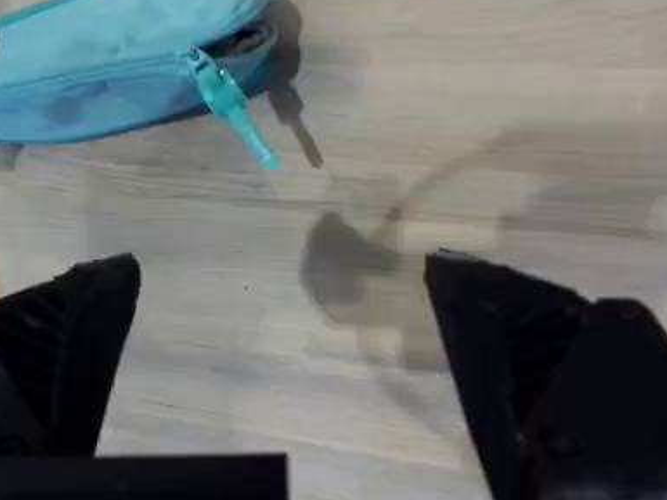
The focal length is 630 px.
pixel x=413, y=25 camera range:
37 cm
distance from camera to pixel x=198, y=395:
41 cm
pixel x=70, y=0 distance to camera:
35 cm
